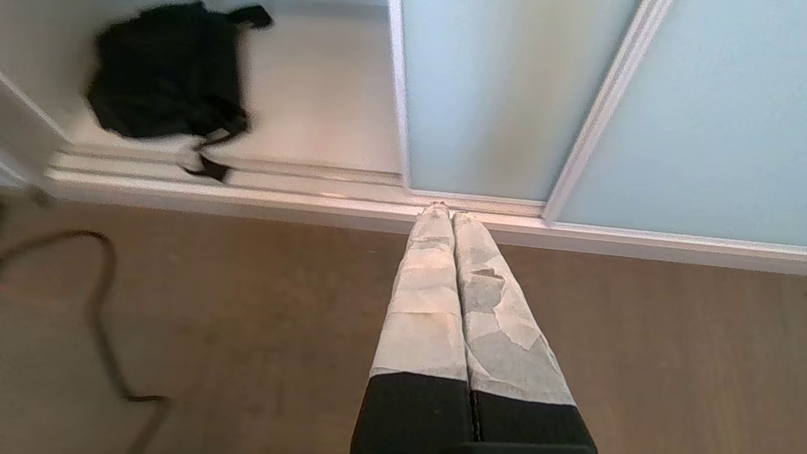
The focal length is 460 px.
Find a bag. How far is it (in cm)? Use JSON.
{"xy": [165, 70], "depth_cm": 99.1}
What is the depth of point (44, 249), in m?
0.975
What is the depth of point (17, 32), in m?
0.849
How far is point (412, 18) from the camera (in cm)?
57.2
